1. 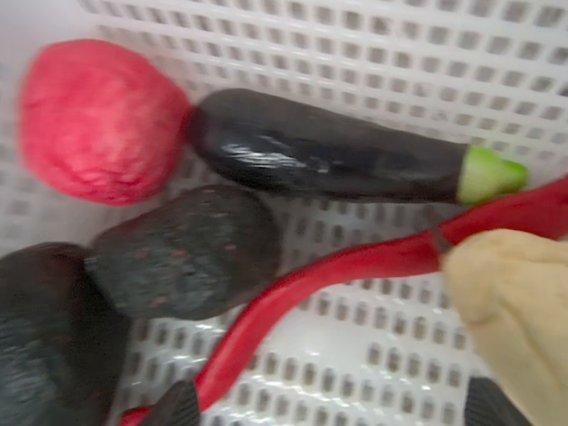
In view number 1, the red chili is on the right.
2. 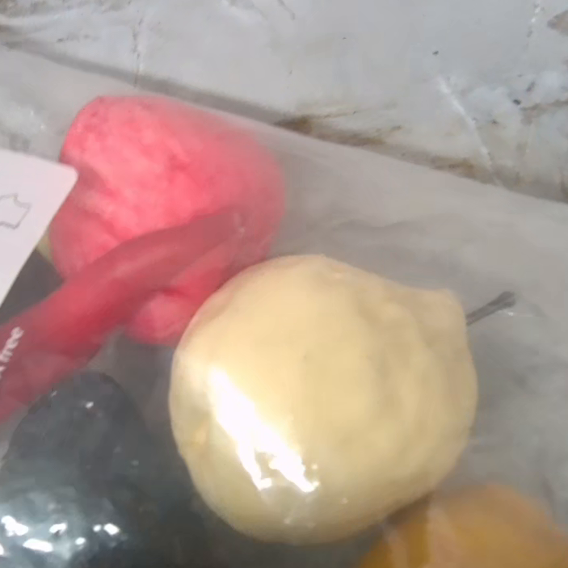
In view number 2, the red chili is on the left.
